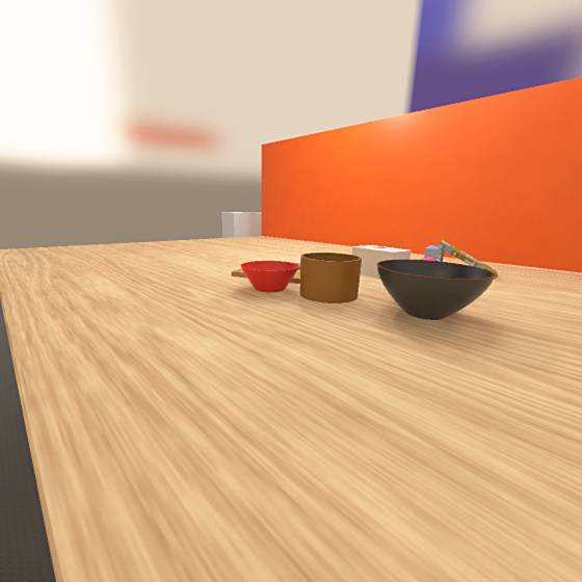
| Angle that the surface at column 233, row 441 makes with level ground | 0° |
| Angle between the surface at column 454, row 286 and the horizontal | 74° |
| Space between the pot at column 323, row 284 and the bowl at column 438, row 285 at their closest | 0.031 meters |
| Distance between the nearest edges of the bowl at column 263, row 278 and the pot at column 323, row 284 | 0.006 meters |
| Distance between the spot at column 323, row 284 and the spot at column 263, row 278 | 0.102 meters |
